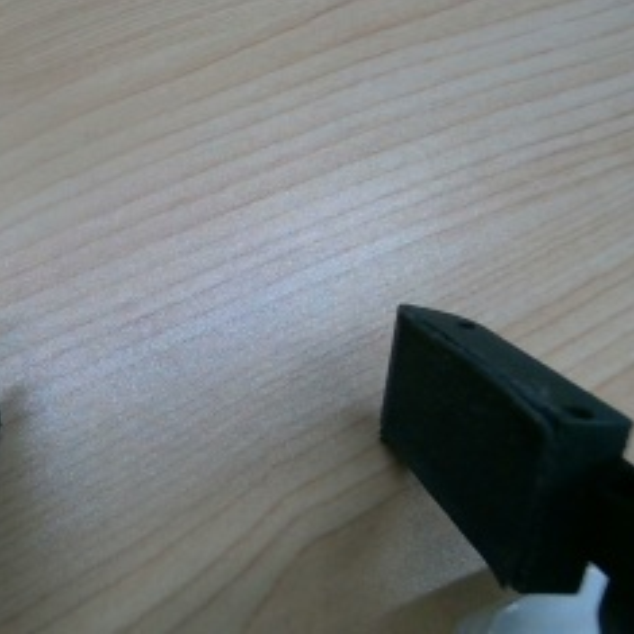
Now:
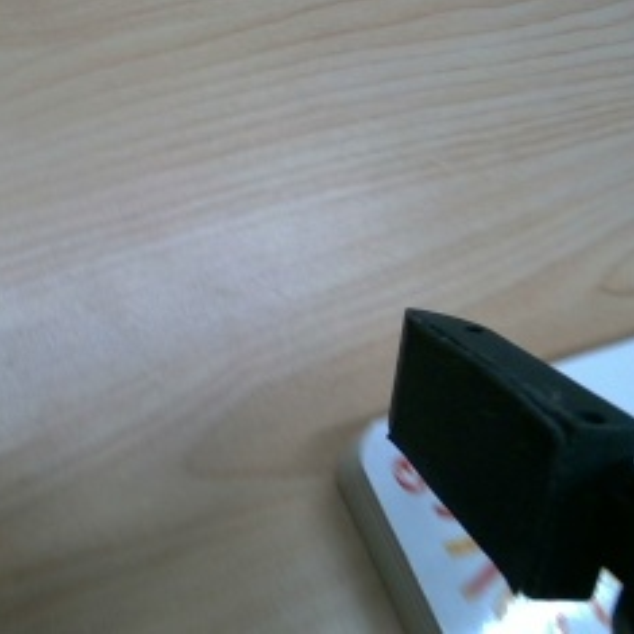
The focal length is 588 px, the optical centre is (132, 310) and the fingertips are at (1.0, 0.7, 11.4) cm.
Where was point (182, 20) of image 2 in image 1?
[178, 42]
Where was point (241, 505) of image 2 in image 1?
out of view
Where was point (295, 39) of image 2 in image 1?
[321, 45]
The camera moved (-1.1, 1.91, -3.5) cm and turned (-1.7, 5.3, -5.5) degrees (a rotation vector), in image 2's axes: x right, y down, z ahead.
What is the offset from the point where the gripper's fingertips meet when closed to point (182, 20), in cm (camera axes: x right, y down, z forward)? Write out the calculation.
Match in image 1: (178, 42)
Lens distortion: small
With the camera's turn undone = (178, 42) rotated by (1.7, -5.3, 5.5) degrees = (150, 25)
Shift in x = 150 - 182 = -32 px
Pixels from centre = 150 - 132 = 18 px
Depth = (focal length × move right - pixels from centre × move ahead) / shift = (588 × (-1.1) - 18 × (-3.5)) / (-32) = (-646.8 - (-63)) / (-32) = -583.8 / (-32) = 18.2 cm
Right of the camera = (x - centre x) × depth / focal length = (182 - 132) × 18.2 / 588 = 1.5 cm
Down from the camera = (y - centre y) × depth / focal length = (20 - 310) × 18.2 / 588 = -9.0 cm
Offset = (right, down, depth) - fingertips = (1.5, -9.0, 18.2) - (1.0, 0.7, 11.4) = (0.5, -9.7, 6.8) cm
Between the fingers? no
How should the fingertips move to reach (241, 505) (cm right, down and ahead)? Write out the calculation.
Match in image 1: out of view, so can't triangulate
Depth ≈ 11.9 cm
Right of the camera = (x - centre x) × depth / focal length = (241 - 132) × 11.9 / 588 = 2.2 cm
Down from the camera = (y - centre y) × depth / focal length = (505 - 310) × 11.9 / 588 = 3.9 cm
Offset = (right, down, depth) - fingertips = (2.2, 3.9, 11.9) - (1.0, 0.7, 11.4) = (1.2, 3.2, 0.5) cm
Between the fingers? no
